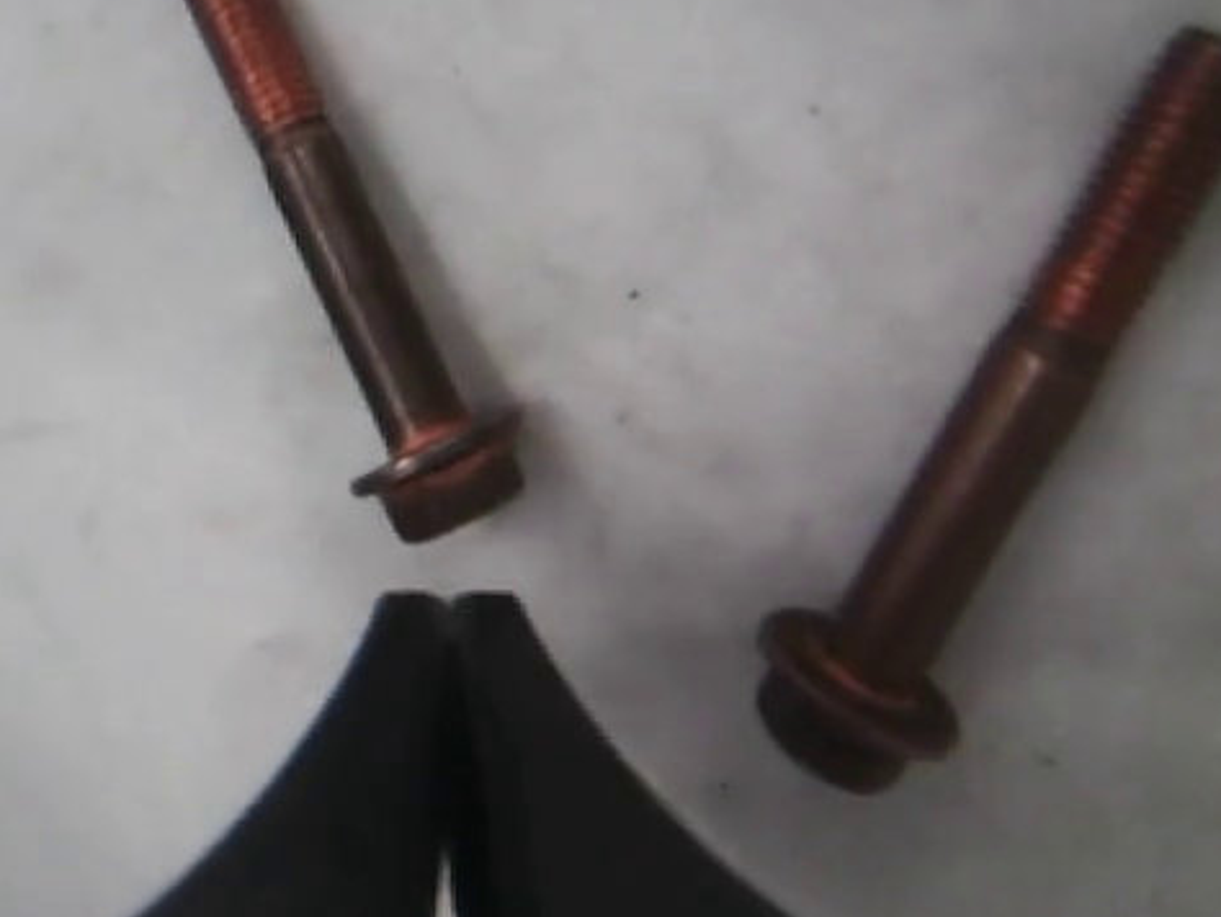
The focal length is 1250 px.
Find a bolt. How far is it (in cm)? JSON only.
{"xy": [853, 707], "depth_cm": 12.2}
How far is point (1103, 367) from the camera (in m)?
0.11
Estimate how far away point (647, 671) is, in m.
0.15
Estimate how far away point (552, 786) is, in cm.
8.2
